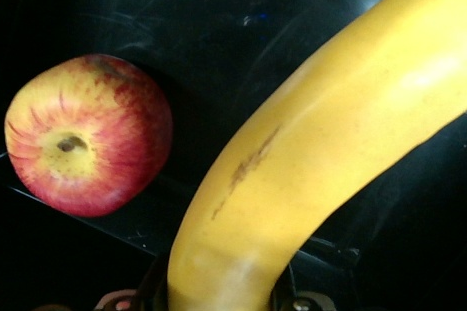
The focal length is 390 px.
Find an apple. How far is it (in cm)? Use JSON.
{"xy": [88, 123], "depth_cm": 15.9}
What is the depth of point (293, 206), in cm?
10.9
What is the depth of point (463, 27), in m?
0.09
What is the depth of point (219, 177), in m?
0.11
